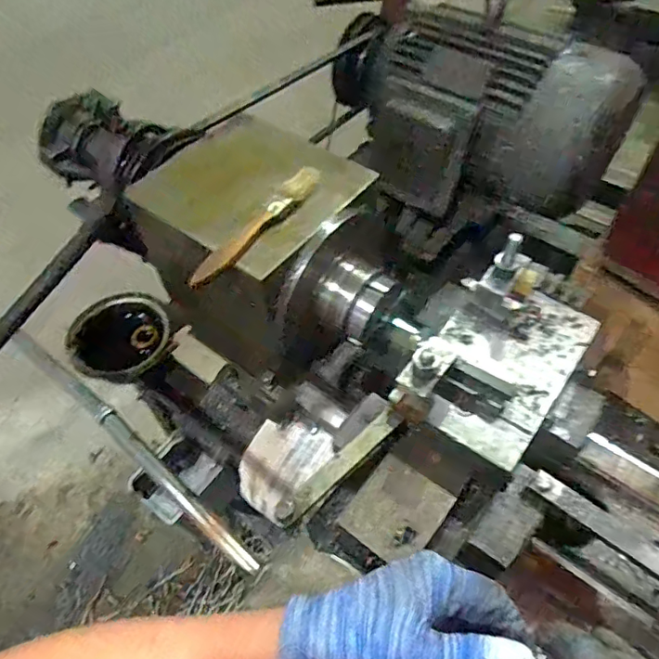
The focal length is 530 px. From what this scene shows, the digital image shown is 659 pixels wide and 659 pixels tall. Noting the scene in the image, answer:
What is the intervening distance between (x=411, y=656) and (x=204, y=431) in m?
0.488

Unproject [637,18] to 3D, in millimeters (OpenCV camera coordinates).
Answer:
(609, -616, 1051)

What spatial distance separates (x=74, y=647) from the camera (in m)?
0.303

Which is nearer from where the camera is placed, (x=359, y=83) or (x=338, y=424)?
(x=338, y=424)

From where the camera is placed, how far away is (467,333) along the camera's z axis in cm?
48.2

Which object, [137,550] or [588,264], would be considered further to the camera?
[137,550]

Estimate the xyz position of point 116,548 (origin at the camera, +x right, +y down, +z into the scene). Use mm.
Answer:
(-536, 550, 1335)

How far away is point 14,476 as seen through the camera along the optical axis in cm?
155.2

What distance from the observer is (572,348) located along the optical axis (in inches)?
18.57

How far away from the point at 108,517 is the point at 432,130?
1229 mm

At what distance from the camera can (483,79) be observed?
0.608 meters

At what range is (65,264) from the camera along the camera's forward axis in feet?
1.829

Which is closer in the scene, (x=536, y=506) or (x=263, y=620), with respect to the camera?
(x=263, y=620)

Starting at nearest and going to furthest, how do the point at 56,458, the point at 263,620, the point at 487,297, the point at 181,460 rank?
the point at 263,620
the point at 487,297
the point at 181,460
the point at 56,458

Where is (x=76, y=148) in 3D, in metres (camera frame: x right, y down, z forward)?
(-0.293, -0.210, 0.614)

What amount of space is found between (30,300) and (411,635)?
0.478 metres

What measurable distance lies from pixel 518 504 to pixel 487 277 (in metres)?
0.200

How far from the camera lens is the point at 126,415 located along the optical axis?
0.733 m

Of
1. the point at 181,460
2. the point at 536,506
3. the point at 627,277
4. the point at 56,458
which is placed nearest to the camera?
the point at 536,506

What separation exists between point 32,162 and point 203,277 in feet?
1.196

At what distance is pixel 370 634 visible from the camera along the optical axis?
0.859 feet

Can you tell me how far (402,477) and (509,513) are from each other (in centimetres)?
9.4

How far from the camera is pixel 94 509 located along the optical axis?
4.479 ft
